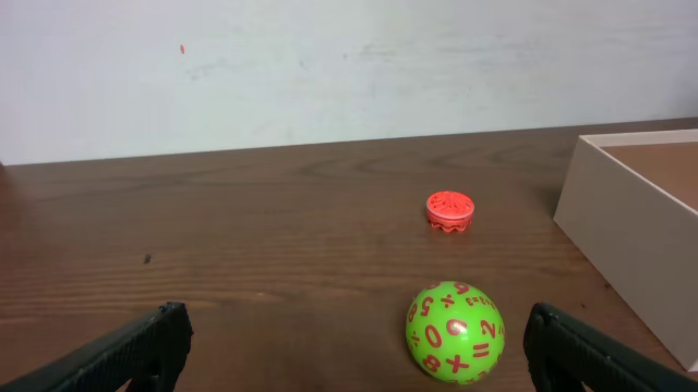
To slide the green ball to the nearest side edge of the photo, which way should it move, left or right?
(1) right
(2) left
1
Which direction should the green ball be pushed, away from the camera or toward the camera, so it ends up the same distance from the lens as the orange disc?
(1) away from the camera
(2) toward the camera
1
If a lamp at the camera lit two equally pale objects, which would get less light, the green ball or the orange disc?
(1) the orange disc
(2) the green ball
1
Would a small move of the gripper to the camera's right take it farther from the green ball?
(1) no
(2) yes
1
